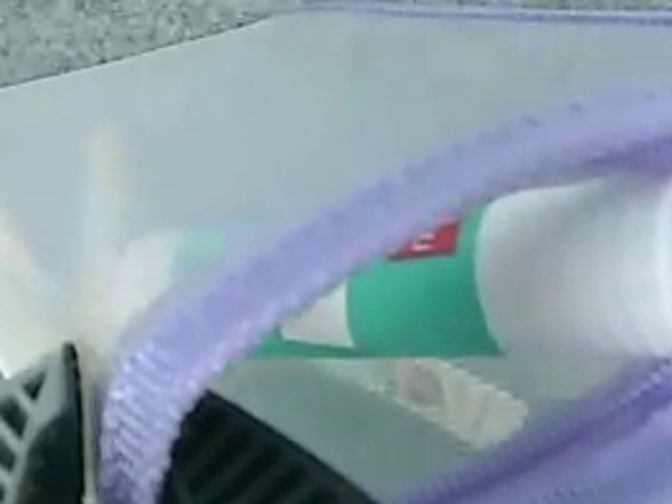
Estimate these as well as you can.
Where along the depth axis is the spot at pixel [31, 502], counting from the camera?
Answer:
Approximately 10.6 cm.
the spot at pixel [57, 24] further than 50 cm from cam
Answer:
no
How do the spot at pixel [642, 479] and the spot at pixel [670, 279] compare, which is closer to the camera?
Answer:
the spot at pixel [670, 279]
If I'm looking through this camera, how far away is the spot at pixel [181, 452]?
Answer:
About 11.5 cm from the camera.
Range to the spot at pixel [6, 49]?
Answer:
Roughly 29.5 cm.
